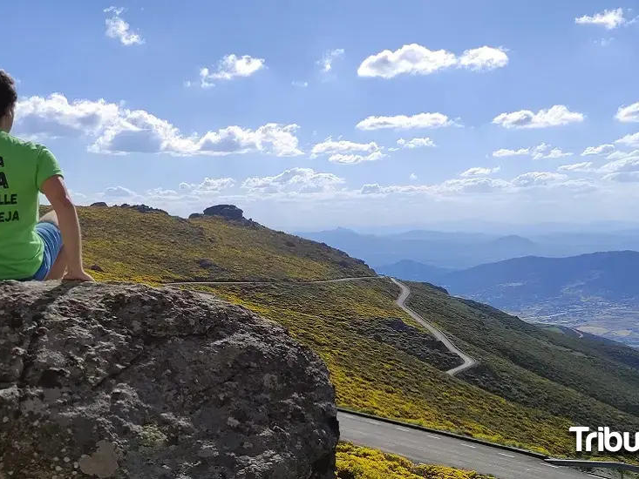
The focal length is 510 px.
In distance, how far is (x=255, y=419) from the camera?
5316 mm

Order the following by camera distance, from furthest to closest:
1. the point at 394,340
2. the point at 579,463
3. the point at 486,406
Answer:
1. the point at 394,340
2. the point at 486,406
3. the point at 579,463

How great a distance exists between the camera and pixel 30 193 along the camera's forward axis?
4.92 metres

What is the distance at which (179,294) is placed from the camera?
5909mm

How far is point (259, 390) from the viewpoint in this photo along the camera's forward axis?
555 centimetres

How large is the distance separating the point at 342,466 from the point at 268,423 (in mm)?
8739

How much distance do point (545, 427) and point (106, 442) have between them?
64124 millimetres

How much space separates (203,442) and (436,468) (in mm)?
18377

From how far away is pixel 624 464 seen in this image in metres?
24.2

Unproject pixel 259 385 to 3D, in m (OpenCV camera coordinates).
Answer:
(-0.67, 1.61, 5.59)

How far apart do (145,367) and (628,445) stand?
65713 millimetres

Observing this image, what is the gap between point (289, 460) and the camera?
5268 millimetres

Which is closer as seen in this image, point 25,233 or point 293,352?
point 25,233

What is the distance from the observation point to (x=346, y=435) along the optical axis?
1062 inches

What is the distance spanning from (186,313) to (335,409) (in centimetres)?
217

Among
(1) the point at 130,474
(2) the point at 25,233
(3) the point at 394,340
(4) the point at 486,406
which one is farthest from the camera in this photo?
(3) the point at 394,340

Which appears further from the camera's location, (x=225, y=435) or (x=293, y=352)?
(x=293, y=352)

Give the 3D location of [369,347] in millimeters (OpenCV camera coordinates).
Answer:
(6832, 15124, 71298)

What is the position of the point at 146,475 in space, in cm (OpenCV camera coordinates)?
(-151, 206, 436)

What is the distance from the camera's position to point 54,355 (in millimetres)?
4655

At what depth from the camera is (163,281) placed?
70309 millimetres

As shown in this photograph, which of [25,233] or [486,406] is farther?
[486,406]

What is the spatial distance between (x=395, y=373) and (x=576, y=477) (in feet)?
114
